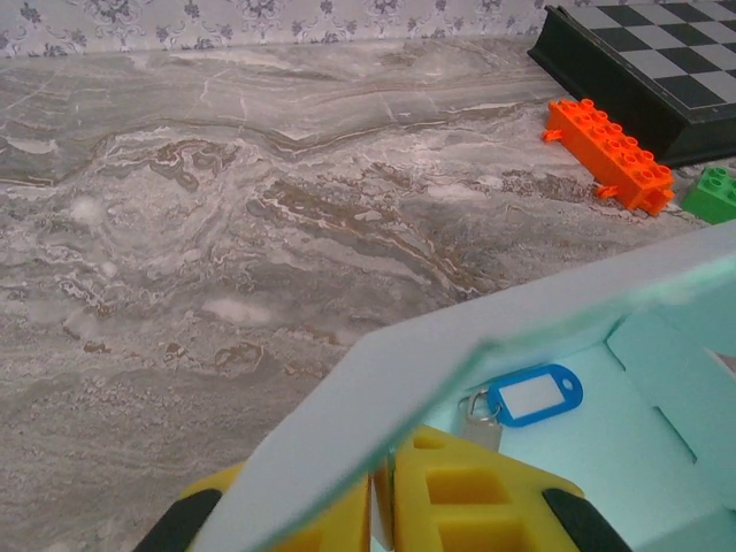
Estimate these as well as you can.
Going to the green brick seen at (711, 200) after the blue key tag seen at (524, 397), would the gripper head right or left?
right
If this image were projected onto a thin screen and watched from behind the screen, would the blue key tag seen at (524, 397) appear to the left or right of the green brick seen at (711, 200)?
right
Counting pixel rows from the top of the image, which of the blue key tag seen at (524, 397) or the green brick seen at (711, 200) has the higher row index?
the blue key tag
